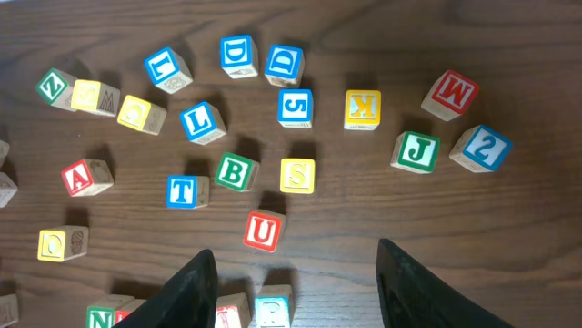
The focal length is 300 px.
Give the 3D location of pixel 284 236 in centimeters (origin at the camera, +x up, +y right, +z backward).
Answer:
(-7.3, -0.4, -29.2)

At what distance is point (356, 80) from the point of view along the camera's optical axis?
0.29 meters

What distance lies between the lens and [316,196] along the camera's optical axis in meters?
0.29

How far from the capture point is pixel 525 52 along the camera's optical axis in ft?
0.89

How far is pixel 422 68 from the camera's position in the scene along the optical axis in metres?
0.28

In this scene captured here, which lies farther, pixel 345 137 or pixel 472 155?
pixel 345 137

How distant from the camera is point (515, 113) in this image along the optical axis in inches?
10.59

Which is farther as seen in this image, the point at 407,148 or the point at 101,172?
the point at 101,172

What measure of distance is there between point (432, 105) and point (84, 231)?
0.38m

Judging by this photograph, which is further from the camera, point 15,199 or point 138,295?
point 15,199

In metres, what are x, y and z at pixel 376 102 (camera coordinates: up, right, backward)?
(0.052, 0.077, -0.257)

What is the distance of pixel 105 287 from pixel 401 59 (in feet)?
1.27

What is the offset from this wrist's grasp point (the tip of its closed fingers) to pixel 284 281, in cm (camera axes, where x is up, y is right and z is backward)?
(-8.1, -0.4, -19.4)

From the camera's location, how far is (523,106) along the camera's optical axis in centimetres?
26.8

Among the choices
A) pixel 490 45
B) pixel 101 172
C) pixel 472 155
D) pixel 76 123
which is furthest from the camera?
pixel 76 123

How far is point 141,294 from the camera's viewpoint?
0.31 meters

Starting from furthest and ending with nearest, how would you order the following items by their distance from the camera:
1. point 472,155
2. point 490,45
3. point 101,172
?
point 101,172, point 490,45, point 472,155

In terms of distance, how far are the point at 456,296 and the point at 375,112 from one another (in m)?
0.21

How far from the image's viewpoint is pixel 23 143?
0.34 m

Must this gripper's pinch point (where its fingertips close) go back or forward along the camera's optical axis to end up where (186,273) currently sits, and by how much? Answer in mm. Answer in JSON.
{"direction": "back", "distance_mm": 18}

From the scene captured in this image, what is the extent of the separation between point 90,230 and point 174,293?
1.059 feet

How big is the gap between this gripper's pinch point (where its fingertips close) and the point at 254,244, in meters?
0.18

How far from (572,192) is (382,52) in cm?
21.0

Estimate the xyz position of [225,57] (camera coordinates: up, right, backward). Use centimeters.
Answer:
(10.0, -5.9, -28.1)

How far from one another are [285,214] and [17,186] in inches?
12.43

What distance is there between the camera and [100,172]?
12.18 inches

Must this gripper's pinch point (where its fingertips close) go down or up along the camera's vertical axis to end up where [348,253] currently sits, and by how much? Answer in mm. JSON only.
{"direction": "down", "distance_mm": 52}
